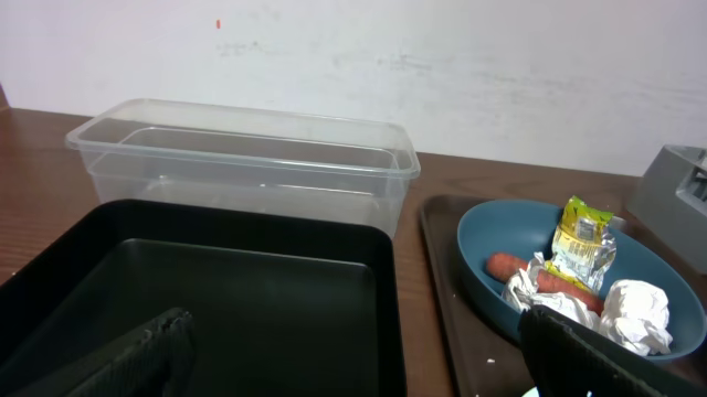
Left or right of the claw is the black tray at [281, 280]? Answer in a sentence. The black tray at [281, 280] is positioned to the gripper's left.
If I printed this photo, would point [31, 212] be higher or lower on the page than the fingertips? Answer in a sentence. In the photo, point [31, 212] appears higher than the fingertips.
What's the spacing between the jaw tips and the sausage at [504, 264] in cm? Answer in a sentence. Right now, the sausage at [504, 264] is 28.3 centimeters from the gripper tips.
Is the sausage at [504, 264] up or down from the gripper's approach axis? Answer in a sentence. For pointing at the sausage at [504, 264], the required vertical shift in the gripper frame is down.
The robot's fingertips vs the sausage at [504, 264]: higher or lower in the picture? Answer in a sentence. In the picture, the robot's fingertips appear lower than the sausage at [504, 264].
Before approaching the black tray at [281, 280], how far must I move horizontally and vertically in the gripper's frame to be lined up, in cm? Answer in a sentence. In the end effector's frame, pointing the fingers straight at the black tray at [281, 280] calls for a shift of 6.7 centimeters to the left and 13.6 centimeters down.
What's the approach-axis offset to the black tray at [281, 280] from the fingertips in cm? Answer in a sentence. Counting only the direction the gripper points, the black tray at [281, 280] is ahead of the jaw tips by 18.7 centimeters.
